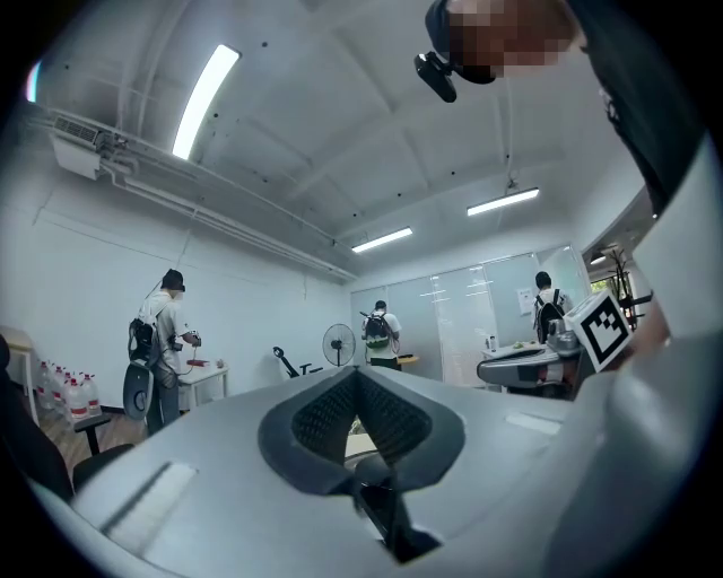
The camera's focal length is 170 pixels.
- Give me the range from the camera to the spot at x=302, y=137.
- It's about 1.90m away.
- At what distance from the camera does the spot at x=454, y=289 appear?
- I'd estimate 3.38m.
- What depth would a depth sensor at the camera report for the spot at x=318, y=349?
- The spot at x=318, y=349 sits about 3.68m away.
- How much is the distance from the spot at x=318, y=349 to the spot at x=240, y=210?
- Straight line: 3.30m.
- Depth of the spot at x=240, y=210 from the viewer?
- Maybe 2.64m.
